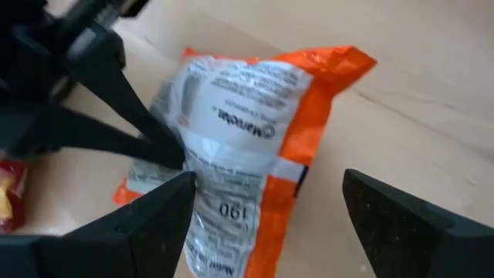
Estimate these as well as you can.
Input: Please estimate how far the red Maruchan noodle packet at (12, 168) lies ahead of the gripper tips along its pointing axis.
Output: 7.2 centimeters
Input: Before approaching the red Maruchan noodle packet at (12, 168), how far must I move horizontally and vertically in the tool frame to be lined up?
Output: 18.7 centimeters to the left; 3.1 centimeters down
